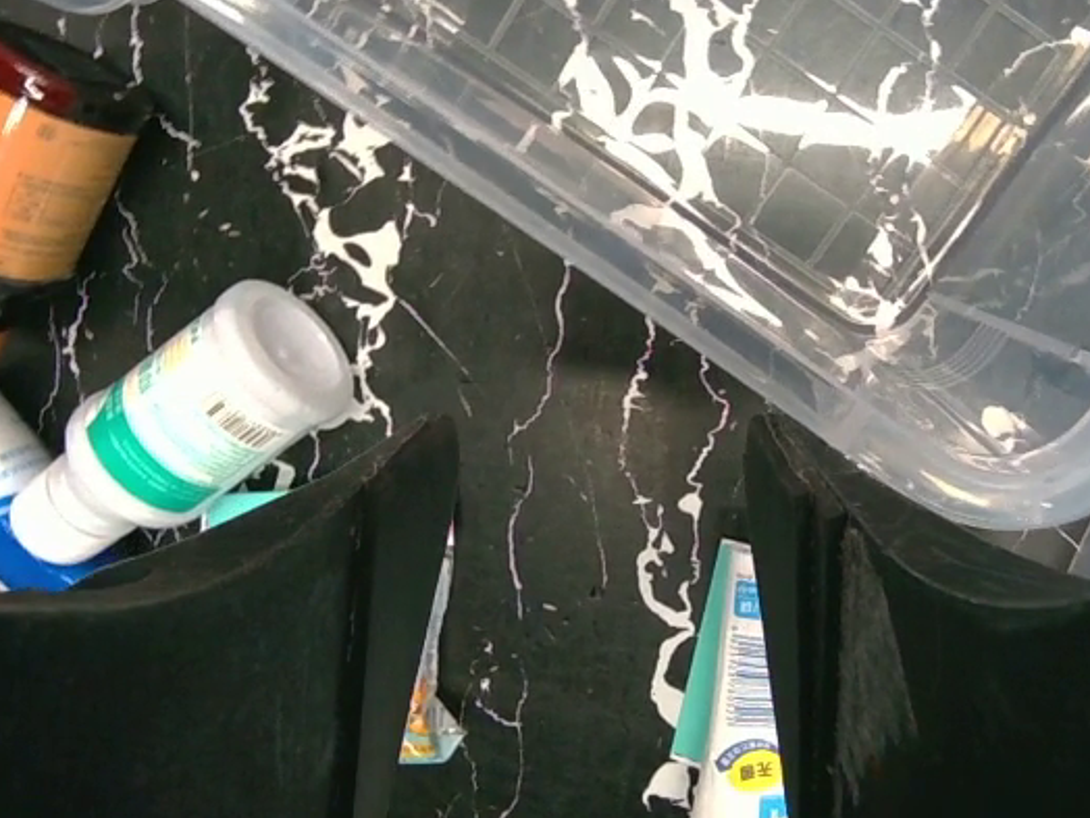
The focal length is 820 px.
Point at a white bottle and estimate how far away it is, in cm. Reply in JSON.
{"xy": [252, 375], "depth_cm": 20.9}
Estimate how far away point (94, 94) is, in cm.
21.6
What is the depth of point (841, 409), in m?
0.13
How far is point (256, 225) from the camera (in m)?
0.25
